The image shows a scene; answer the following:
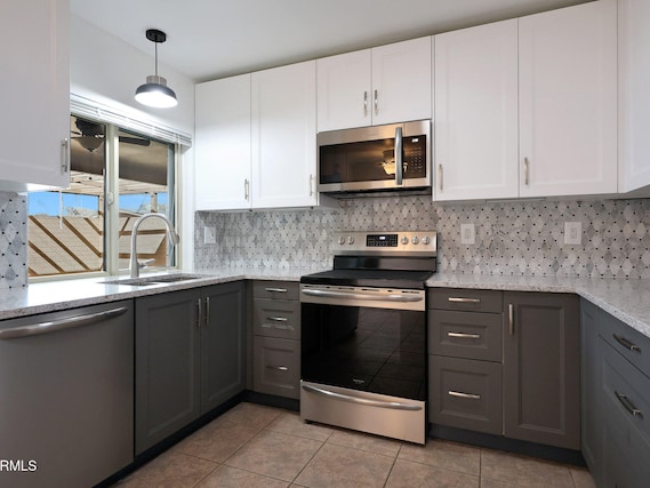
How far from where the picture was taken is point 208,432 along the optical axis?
225cm

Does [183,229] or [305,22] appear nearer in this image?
[305,22]

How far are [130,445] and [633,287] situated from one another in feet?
8.21

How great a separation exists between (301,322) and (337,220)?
890 mm

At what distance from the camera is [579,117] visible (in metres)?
2.08

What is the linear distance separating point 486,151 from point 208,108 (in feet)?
6.69

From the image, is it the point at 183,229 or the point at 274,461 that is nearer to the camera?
the point at 274,461

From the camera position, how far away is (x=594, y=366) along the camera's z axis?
167 centimetres

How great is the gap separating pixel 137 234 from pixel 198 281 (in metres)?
0.68

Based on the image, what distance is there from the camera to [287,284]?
8.22 ft

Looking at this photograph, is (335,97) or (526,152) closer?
(526,152)

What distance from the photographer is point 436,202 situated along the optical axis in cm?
260

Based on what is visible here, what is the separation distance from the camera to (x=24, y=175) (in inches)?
61.9

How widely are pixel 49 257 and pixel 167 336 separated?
880 mm

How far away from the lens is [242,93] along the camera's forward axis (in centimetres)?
288

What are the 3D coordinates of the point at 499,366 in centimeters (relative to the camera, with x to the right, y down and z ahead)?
(90, 63, 203)

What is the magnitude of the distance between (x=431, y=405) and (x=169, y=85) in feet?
8.94

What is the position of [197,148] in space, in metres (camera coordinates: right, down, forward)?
(-1.01, -0.75, 3.07)

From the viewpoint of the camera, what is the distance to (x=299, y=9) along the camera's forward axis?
2153mm

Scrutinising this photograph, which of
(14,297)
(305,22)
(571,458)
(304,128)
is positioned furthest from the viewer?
(304,128)

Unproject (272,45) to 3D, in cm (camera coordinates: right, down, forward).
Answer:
(-34, -130, 256)

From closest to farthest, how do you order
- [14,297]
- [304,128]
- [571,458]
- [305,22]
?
[14,297] < [571,458] < [305,22] < [304,128]

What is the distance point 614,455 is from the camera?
56.0 inches
